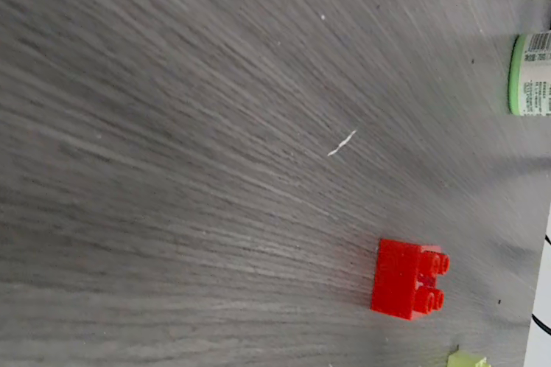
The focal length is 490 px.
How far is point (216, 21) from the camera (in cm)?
12.5
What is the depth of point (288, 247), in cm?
16.6
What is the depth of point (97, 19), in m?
0.099
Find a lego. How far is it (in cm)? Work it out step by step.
Pixel: (409, 298)
Edge pixels: (375, 275), (435, 285)
Apparent span = sqrt((435 - 375)**2 + (285 - 275)**2) = 61 px
Physical span ~ 2.9 cm
Distance = focal length * physical span / apparent span = 490 * 2.9 / 61 = 23.3 cm
